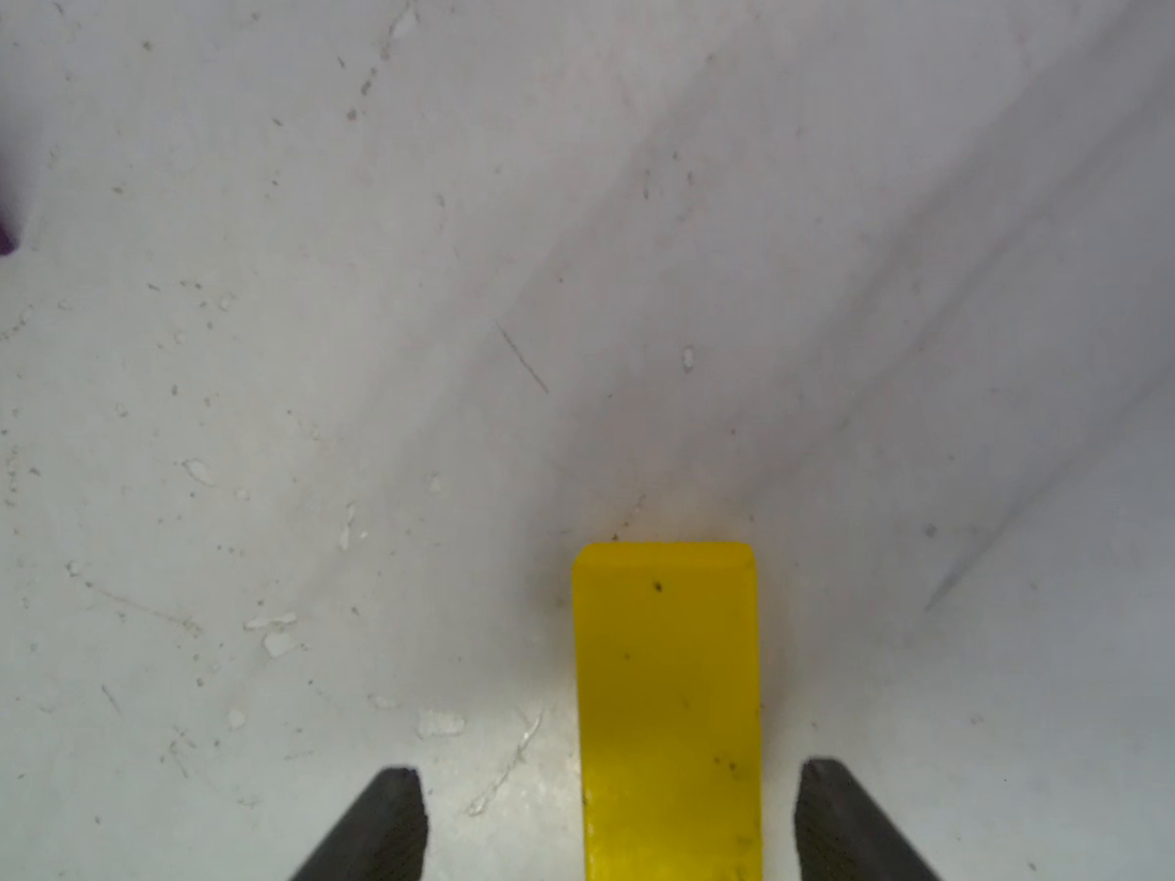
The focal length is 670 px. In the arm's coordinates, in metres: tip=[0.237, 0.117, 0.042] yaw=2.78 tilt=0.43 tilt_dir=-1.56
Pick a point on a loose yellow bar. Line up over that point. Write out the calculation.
Loose yellow bar: at (669, 766)
Where the gripper would land: (624, 743)
Error right in the picture ≈ 0.008 m
Error up in the picture ≈ -0.003 m
Picture right, in the arm's axes = (cos(yaw), sin(yaw)) = (cos(2.78), sin(2.78)) = (-0.935, 0.354)
Picture up, in the arm's axes = (-sin(yaw), cos(yaw)) = (-0.354, -0.935)
Move = error right × picture right + error up × picture up = 0.008 × (-0.935, 0.354) + (-0.003) × (-0.354, -0.935) = (-0.006, 0.006) m
Target = tip + move = (0.237, 0.117) + (-0.006, 0.006) = (0.231, 0.123) m
Length of the move = √((-0.006)² + 0.006²) = 0.008 m
Lined up to begin with (within 0.02 m)? 0.008 < 0.02, so yes
